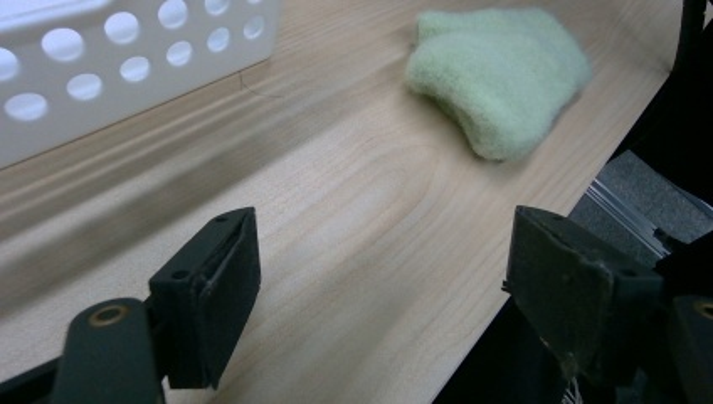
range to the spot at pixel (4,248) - 3.9 inches
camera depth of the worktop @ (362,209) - 5.4 inches
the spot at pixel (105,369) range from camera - 1.9 inches
